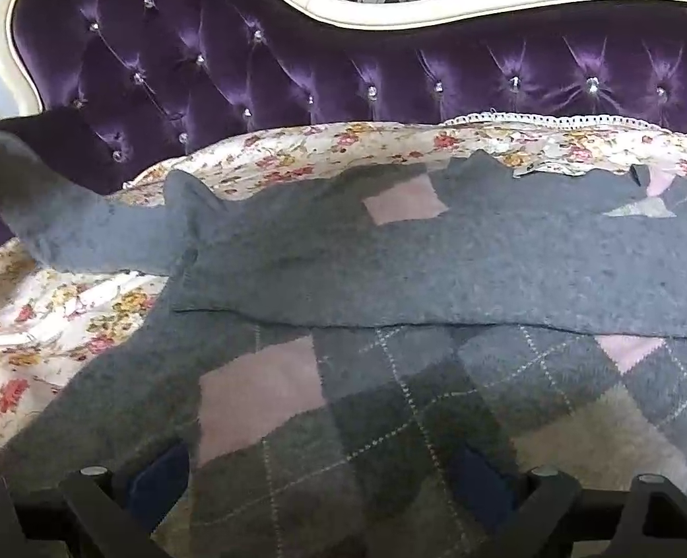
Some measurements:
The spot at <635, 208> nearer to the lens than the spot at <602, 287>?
No
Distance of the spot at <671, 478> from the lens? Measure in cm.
12 centimeters
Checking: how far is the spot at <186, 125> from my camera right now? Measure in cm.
68 centimeters
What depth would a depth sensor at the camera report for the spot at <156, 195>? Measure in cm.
53 centimeters
